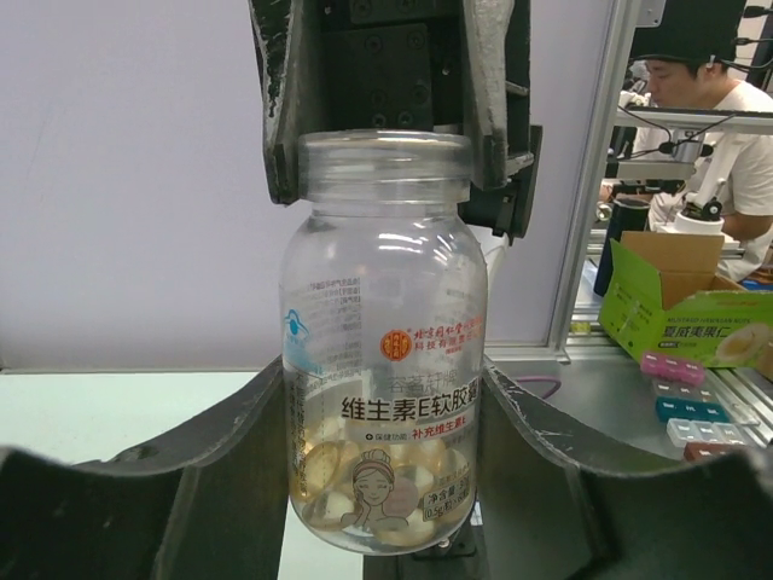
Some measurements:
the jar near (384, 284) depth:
10.3 centimeters
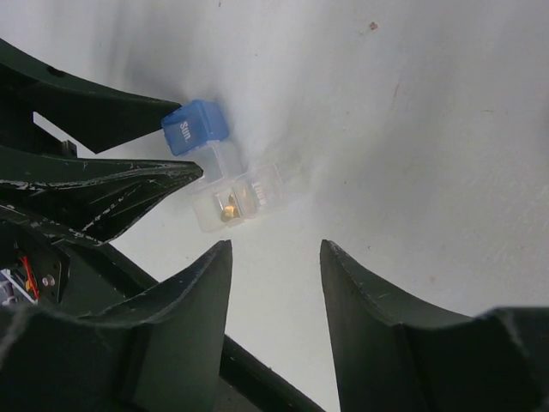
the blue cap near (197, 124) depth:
21.7 centimeters
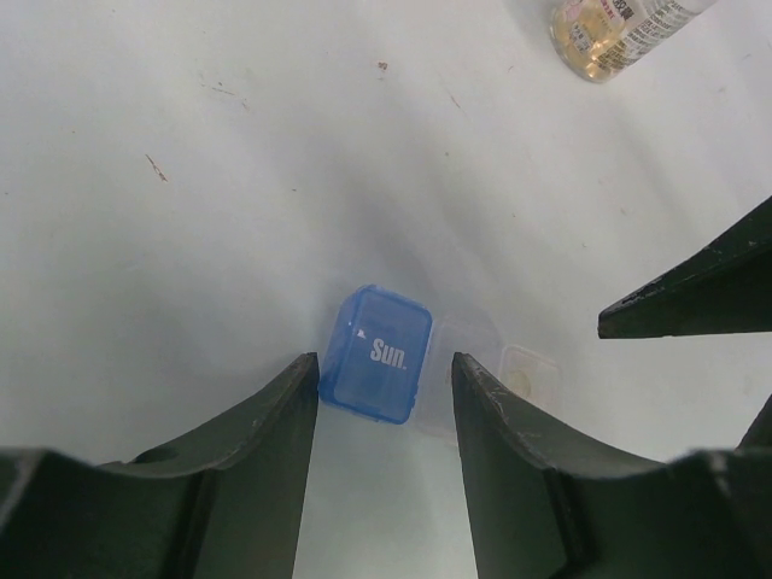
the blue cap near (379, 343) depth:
14.6 centimeters
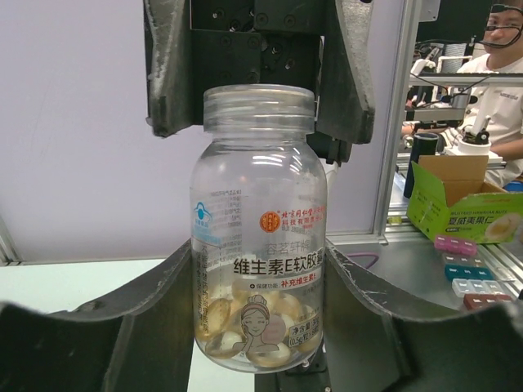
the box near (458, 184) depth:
89.1 centimeters
